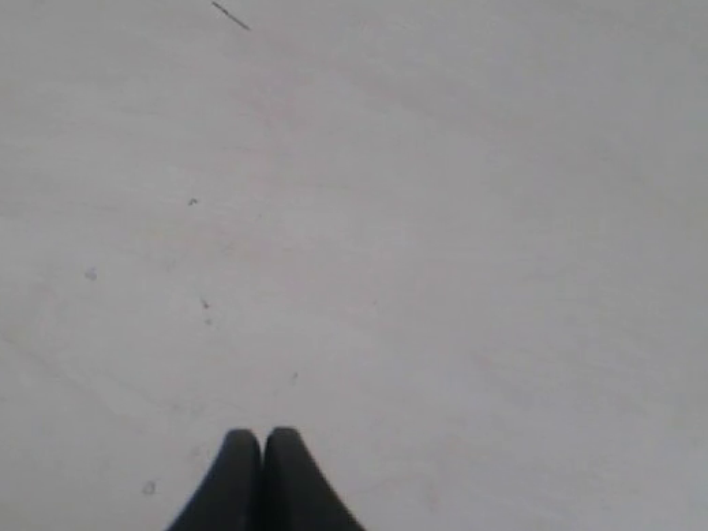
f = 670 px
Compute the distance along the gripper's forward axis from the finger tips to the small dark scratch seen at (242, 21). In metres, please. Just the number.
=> 0.185
